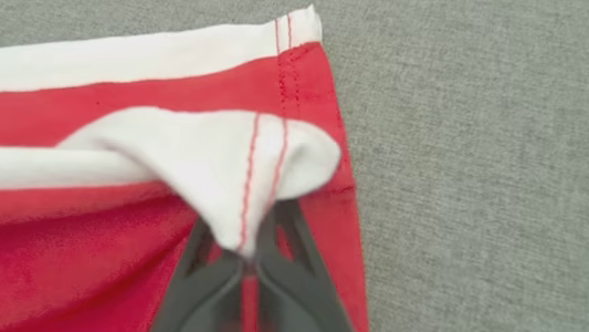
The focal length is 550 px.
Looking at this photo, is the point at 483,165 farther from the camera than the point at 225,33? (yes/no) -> No
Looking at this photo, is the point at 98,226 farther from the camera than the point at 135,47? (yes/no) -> No
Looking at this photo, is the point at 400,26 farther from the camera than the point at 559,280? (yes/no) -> Yes
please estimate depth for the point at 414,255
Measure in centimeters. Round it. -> Approximately 15 centimetres.
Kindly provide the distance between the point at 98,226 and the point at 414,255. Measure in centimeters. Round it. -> Close to 8 centimetres.
